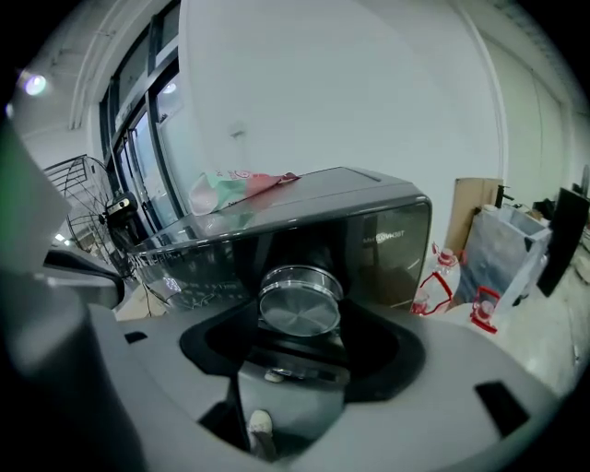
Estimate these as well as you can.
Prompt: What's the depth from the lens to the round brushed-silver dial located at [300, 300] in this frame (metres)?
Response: 0.085 m

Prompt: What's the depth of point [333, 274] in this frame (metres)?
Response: 0.096 m

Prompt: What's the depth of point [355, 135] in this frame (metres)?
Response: 0.623 m

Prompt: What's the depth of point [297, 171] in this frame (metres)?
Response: 0.778 m

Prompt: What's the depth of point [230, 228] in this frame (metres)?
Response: 0.103 m

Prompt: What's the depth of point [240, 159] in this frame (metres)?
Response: 0.795 m

